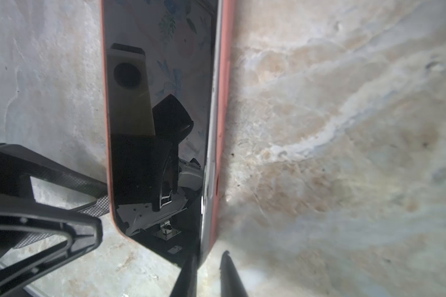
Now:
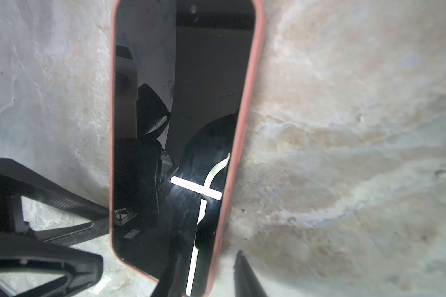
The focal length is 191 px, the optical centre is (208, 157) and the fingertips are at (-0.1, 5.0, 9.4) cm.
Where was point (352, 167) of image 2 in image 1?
[336, 82]
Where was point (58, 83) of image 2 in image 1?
[53, 65]
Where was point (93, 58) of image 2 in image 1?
[81, 32]
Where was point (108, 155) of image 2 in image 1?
[102, 126]
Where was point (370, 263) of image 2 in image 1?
[370, 186]
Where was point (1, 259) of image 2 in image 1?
[1, 216]
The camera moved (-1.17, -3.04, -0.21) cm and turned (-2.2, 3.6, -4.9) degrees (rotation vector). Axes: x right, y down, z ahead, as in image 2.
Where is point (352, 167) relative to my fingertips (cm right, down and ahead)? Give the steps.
In image 1: (336, 82)
Lens distortion: small
Without the rotation = (336, 82) rotated by (2.2, -3.6, 4.9) degrees = (327, 87)
Shift in y = 87 − 167 = -80 px
Pixels from centre = 87 − 157 = -70 px
Depth = (focal length × move down − pixels from centre × move ahead) ÷ shift = (191 × (-3.04) − (-70) × (-0.21)) ÷ (-80) = (-580.64 − 14.7) ÷ (-80) = -595.34 ÷ (-80) = 7.4 cm
Right of the camera = (x − centre x) × depth ÷ focal length = (352 − 208) × 7.4 ÷ 191 = 5.6 cm
Down from the camera = (y − centre y) × depth ÷ focal length = (167 − 157) × 7.4 ÷ 191 = 0.4 cm
Offset = (right, down, depth) − fingertips = (5.6, 0.4, 7.4) − (-0.1, 5.0, 9.4) = (5.7, -4.6, -2.0) cm
Between the fingers? no
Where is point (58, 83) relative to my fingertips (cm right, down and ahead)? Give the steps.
In image 1: (53, 65)
Lens distortion: small
Without the rotation = (53, 65) rotated by (2.2, -3.6, 4.9) degrees = (38, 36)
Shift in y = 36 − 83 = -47 px
Pixels from centre = 36 − 157 = -121 px
Depth = (focal length × move down − pixels from centre × move ahead) ÷ shift = (191 × (-3.04) − (-121) × (-0.21)) ÷ (-47) = (-580.64 − 25.41) ÷ (-47) = -606.05 ÷ (-47) = 12.9 cm
Right of the camera ≈ -10.1 cm
Down from the camera ≈ -4.7 cm
Offset = (right, down, depth) − fingertips = (-10.1, -4.7, 12.9) − (-0.1, 5.0, 9.4) = (-10.0, -9.7, 3.5) cm
Between the fingers? no
